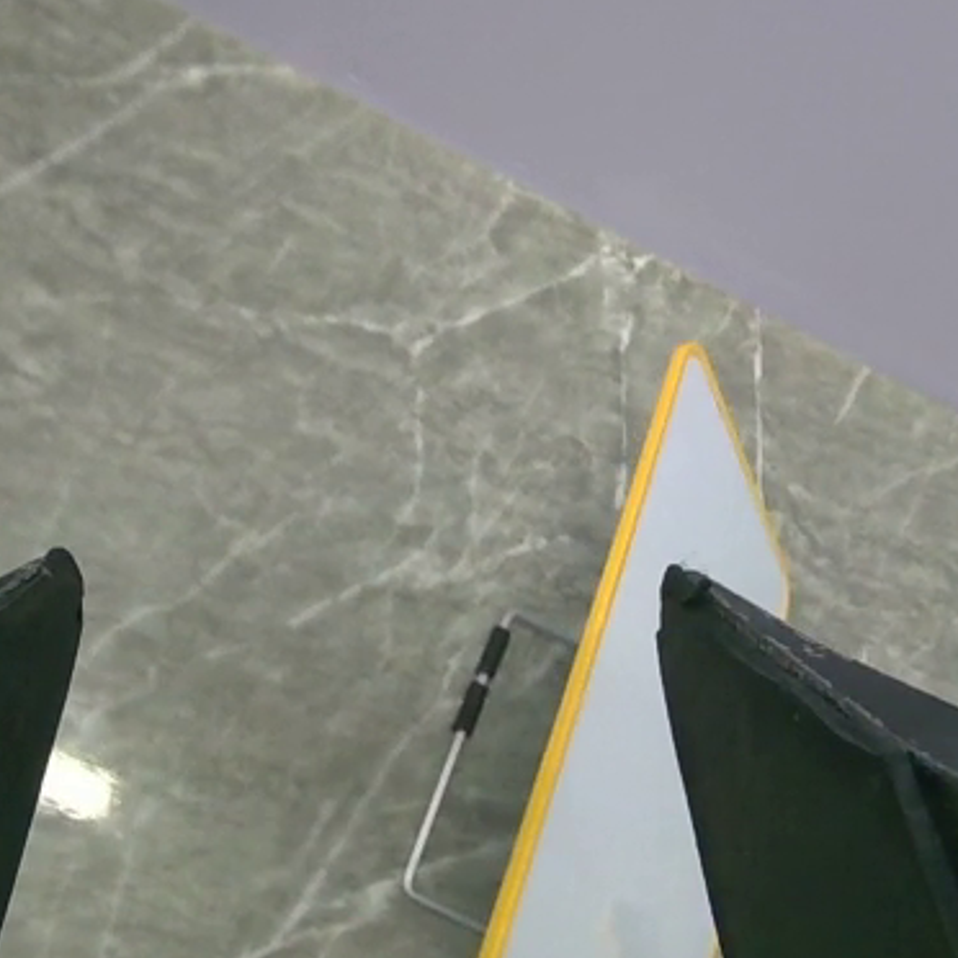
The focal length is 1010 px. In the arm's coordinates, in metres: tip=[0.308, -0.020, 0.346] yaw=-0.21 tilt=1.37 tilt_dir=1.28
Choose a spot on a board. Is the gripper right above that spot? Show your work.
Board: at (637, 735)
Spot straight below the gripper: (110, 844)
Gap right in the picture ~ 0.178 m
Gap up in the picture ~ 0.036 m
Picture right, in the arm's axes = (cos(yaw), sin(yaw)) = (cos(-0.21), sin(-0.21)) = (0.978, -0.208)
Picture up, in the arm's axes = (-sin(yaw), cos(yaw)) = (0.208, 0.978)
Move = gap right * picture right + gap up * picture up = 0.178 * (0.978, -0.208) + 0.036 * (0.208, 0.978) = (0.182, -0.002) m
New position = tip + move = (0.308, -0.020) + (0.182, -0.002) = (0.490, -0.022) m
Length of the move = sqrt(0.182**2 + (-0.002)**2) = 0.182 m
Lined up (within 0.02 m)? 0.182 >= 0.02, so no
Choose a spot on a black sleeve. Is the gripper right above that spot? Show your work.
Black sleeve: at (490, 652)
Spot straight below the gripper: (110, 844)
Gap right in the picture ~ 0.174 m
Gap up in the picture ~ 0.103 m
Picture right, in the arm's axes = (cos(yaw), sin(yaw)) = (cos(-0.21), sin(-0.21)) = (0.978, -0.208)
Picture up, in the arm's axes = (-sin(yaw), cos(yaw)) = (0.208, 0.978)
Move = gap right * picture right + gap up * picture up = 0.174 * (0.978, -0.208) + 0.103 * (0.208, 0.978) = (0.192, 0.065) m
New position = tip + move = (0.308, -0.020) + (0.192, 0.065) = (0.500, 0.045) m
Length of the move = sqrt(0.192**2 + 0.065**2) = 0.203 m
Lined up (within 0.02 m)? 0.203 >= 0.02, so no
